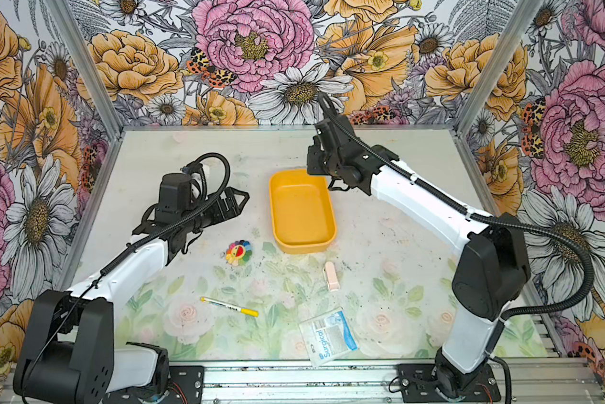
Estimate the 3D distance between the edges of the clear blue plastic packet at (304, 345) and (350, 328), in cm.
11.0
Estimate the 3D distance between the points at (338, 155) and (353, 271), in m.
0.376
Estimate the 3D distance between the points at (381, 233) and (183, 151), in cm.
65.7
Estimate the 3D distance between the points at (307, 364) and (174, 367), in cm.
28.6
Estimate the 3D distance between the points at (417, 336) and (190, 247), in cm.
54.9
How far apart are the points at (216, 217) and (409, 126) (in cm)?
82.2
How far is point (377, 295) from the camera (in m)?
0.878
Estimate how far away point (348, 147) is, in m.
0.673
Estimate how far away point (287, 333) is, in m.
0.825
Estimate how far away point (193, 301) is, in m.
0.870
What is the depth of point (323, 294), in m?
0.884
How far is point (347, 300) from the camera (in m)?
0.872
